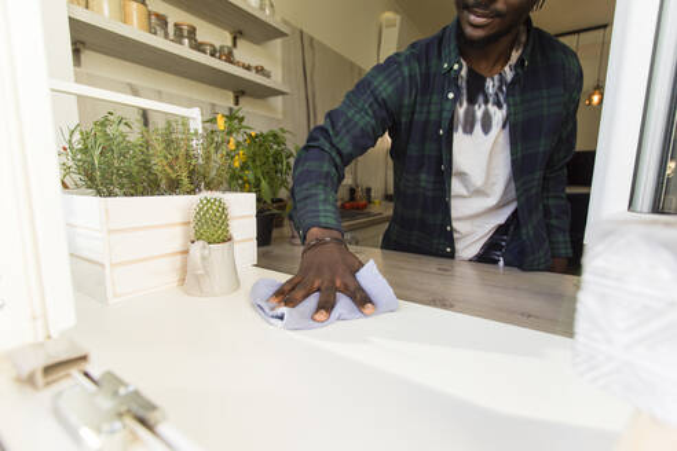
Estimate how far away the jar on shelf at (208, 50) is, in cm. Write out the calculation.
Edges: (197, 44), (217, 51)
Real size ≈ 8.7 cm
Size in the image = √((217 - 197)² + (51 - 44)²) = 21 px
Focal length ≈ 340 px
Depth = focal length × real size / size in the image = 340 × 8.7 / 21 = 140.9 cm
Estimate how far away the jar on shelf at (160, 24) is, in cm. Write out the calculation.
Edges: (158, 12), (158, 36)
Real size ≈ 8.4 cm
Size in the image = 36 - 12 = 24 px
Depth = focal length × real size / size in the image = 340 × 8.4 / 24 = 119.0 cm
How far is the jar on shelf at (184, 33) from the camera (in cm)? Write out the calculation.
Edges: (189, 23), (189, 47)
Real size ≈ 9.4 cm
Size in the image = 47 - 23 = 24 px
Depth = focal length × real size / size in the image = 340 × 9.4 / 24 = 133.2 cm
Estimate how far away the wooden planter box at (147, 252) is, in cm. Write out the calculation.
Edges: (67, 245), (256, 248)
Real size ≈ 31.6 cm
Size in the image = √((256 - 67)² + (248 - 245)²) = 189 px
Depth = focal length × real size / size in the image = 340 × 31.6 / 189 = 56.8 cm
